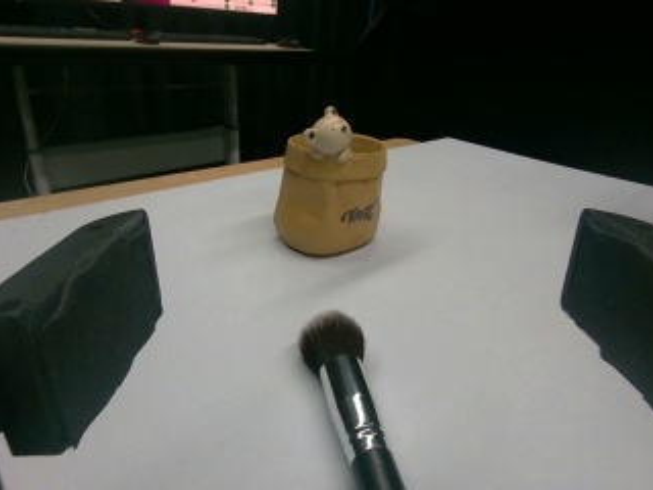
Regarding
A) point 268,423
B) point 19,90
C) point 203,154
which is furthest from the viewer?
point 203,154

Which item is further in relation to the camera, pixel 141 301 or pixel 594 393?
pixel 594 393

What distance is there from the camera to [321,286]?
11.72 inches

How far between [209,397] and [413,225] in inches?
9.97

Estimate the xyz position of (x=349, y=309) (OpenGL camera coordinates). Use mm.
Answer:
(15, -40, -275)

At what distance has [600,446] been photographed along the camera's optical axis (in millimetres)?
191

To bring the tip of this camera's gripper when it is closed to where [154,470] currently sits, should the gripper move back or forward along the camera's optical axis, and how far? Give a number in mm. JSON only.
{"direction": "forward", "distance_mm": 57}

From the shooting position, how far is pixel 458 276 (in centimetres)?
32.1

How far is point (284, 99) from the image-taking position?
2557mm

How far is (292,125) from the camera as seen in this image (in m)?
2.669

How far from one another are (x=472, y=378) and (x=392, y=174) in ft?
1.169

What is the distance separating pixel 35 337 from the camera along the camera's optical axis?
58 millimetres

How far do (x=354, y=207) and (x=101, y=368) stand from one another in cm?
26.3

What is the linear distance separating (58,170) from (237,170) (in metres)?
1.311

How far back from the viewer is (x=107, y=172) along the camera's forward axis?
5.537ft

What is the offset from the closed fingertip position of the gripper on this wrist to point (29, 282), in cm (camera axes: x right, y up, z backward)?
(-5.3, -0.3, 4.8)

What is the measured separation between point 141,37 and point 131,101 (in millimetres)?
663

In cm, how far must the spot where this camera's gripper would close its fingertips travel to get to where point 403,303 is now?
18.1

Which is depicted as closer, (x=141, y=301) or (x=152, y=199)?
(x=141, y=301)

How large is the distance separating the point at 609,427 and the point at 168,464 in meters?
0.194

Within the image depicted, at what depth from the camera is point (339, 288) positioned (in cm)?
29.7

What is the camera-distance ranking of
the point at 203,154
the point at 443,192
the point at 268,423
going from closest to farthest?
the point at 268,423 < the point at 443,192 < the point at 203,154

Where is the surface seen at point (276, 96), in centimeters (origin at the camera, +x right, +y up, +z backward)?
(-28.3, 84.1, -251.6)

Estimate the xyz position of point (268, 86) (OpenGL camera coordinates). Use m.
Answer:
(-0.322, 0.878, -2.458)

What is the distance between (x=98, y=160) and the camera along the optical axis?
5.404 feet

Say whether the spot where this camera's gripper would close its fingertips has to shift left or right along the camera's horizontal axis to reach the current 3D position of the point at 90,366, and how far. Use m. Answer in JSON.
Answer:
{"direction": "left", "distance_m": 0.047}

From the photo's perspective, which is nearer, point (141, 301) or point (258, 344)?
point (141, 301)
